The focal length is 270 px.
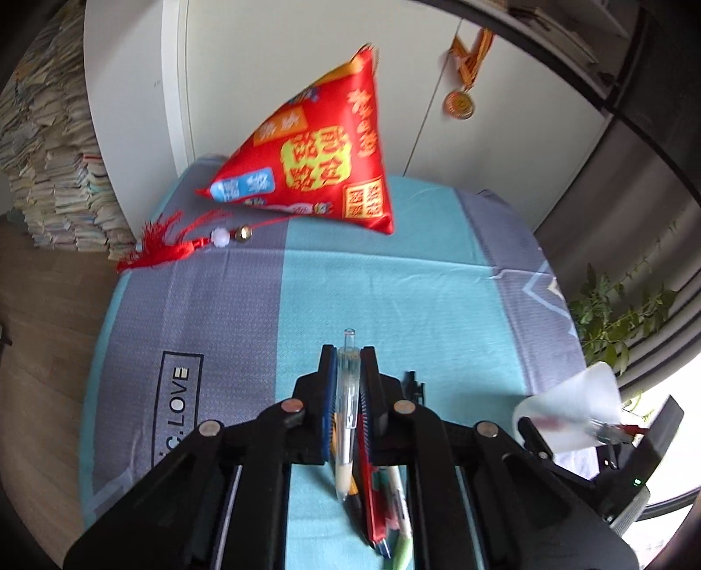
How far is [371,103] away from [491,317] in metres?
0.257

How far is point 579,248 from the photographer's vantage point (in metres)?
0.615

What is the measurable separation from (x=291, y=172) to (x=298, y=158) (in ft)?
0.046

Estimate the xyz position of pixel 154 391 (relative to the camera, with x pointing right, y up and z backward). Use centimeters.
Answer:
(-15.8, -8.3, -15.9)

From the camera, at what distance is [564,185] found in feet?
1.952

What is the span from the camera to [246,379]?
188 mm

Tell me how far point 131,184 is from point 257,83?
40.0 centimetres

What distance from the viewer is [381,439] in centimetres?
7.1

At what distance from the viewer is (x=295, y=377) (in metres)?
0.198

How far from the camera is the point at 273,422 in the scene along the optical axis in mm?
70

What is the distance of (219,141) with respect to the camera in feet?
1.595

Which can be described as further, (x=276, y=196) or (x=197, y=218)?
(x=197, y=218)

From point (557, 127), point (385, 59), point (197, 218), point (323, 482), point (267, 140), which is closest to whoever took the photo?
point (323, 482)

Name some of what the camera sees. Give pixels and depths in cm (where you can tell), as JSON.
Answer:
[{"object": "tassel", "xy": [175, 246], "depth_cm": 22.9}, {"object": "red triangular cushion", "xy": [316, 171], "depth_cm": 22.1}, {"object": "clear white pen", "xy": [347, 412]}]

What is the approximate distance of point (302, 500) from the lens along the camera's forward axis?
0.144m

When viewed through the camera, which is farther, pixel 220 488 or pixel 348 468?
pixel 348 468

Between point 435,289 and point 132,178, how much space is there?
700mm

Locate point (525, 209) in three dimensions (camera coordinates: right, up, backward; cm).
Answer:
(54.2, 24.1, -69.2)
